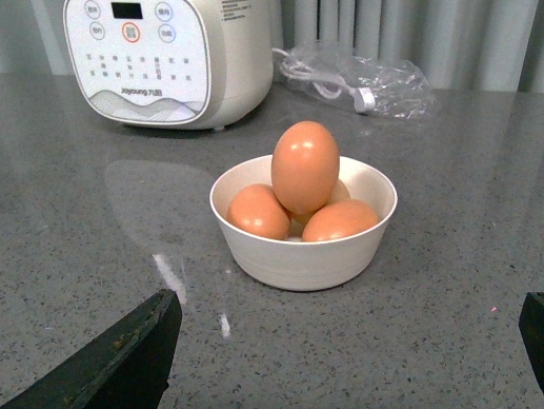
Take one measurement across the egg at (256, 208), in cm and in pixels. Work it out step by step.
True span ≈ 4.0 cm
Edges: (233, 200), (289, 219)
Apparent span = sqrt((289 - 233)^2 + (219 - 200)^2) = 59 px
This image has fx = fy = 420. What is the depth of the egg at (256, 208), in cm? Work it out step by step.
Depth = focal length * true span / apparent span = 420 * 4.0 / 59 = 28.5 cm
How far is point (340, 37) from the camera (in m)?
0.651
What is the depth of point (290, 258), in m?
0.233
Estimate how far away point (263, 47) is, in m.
0.499
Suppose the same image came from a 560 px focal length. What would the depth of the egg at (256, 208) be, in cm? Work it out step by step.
Depth = focal length * true span / apparent span = 560 * 4.0 / 59 = 38.0 cm
